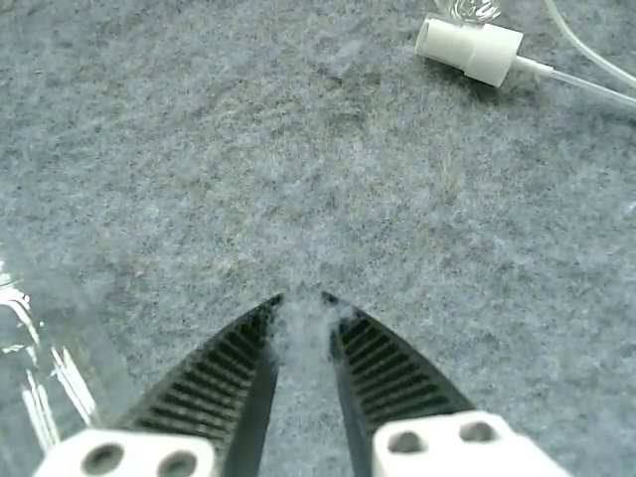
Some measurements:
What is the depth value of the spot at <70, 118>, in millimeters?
Around 198mm.
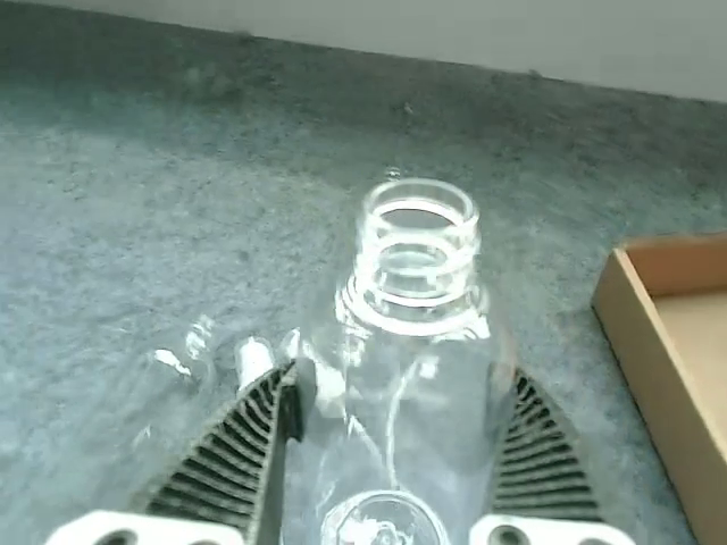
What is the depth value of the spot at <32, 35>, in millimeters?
Around 457mm.
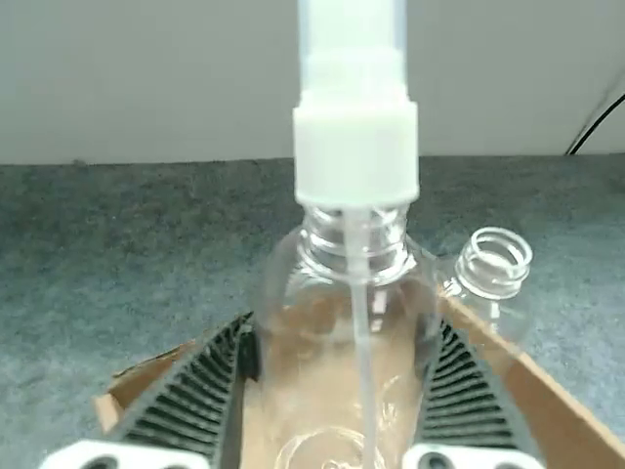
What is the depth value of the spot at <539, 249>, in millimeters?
Around 307mm.
